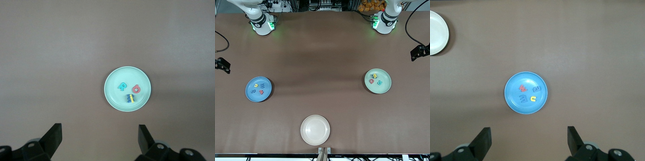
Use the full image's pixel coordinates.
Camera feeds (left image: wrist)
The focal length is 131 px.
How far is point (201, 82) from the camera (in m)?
0.559
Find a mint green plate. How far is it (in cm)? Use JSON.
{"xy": [112, 99], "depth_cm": 58.7}
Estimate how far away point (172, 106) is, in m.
0.584
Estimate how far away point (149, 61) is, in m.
0.558
